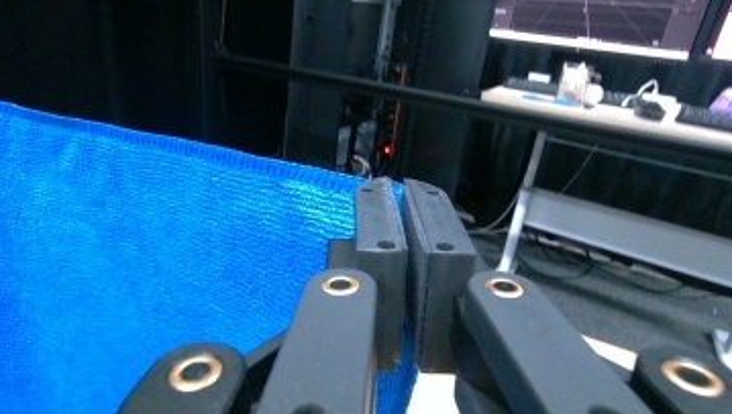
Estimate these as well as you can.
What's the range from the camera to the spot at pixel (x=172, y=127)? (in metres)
1.484m

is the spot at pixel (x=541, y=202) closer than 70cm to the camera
nope

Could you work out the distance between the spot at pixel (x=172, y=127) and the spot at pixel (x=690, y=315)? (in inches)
77.9in

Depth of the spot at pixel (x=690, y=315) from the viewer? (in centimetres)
164.7cm

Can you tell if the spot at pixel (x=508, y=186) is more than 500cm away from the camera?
nope

